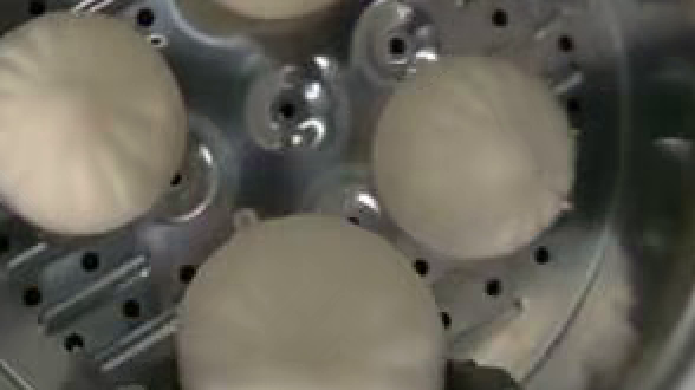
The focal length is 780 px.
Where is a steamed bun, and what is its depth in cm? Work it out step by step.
Position in the image: (79, 109)
Endpoints: (76, 15), (76, 235)
Size in the image = 235 - 15 = 220 px
Actual size: about 7.3 cm
Distance from the camera = focal length * actual size / size in the image = 780 * 7.3 / 220 = 25.9 cm
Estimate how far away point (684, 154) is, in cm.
26.7
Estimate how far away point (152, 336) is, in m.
0.298
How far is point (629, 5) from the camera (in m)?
0.289
